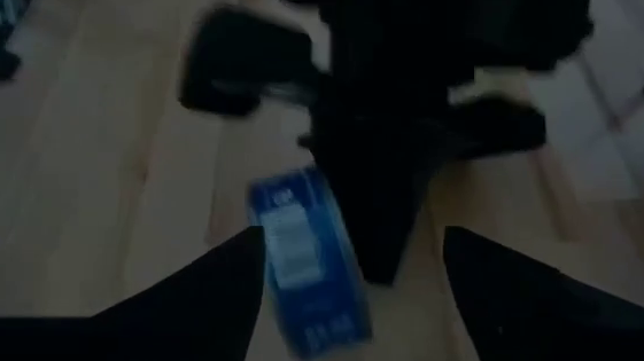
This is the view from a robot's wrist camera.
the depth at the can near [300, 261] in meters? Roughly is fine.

roughly 0.14 m

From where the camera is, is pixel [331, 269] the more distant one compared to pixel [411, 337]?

no

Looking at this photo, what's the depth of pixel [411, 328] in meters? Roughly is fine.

roughly 0.20 m

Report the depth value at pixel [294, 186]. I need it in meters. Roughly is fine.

roughly 0.16 m

